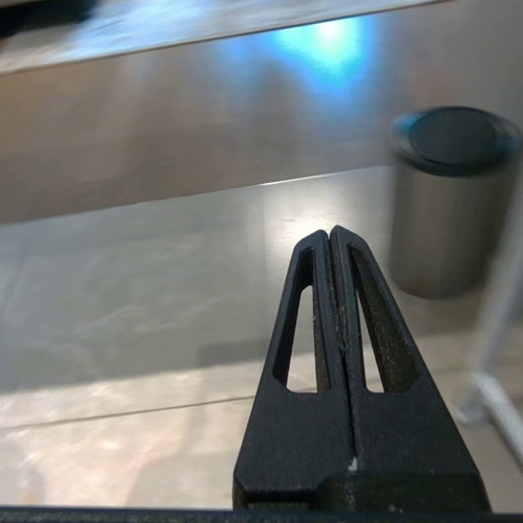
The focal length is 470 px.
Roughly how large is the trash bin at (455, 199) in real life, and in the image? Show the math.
Real size ≈ 35.2 cm
Edge pixels: (455, 107), (455, 294)
Size in the image = 294 − 107 = 187 px
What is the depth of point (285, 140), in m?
1.362
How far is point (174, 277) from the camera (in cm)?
105.6
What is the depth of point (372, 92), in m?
1.487
